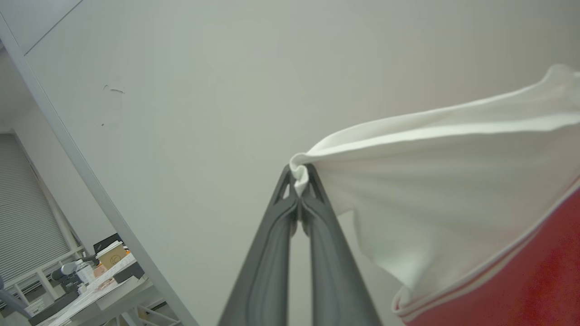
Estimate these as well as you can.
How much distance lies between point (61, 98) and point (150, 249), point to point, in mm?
About 292 mm apart.
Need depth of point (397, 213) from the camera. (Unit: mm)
Roughly 136 mm.
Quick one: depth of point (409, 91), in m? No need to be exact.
It's 0.36 m away.
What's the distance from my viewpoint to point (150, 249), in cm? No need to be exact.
It's roughly 38 cm from the lens.
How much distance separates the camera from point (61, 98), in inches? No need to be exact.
It's roughly 14 in from the lens.
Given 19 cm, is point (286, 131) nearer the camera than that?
Nope.
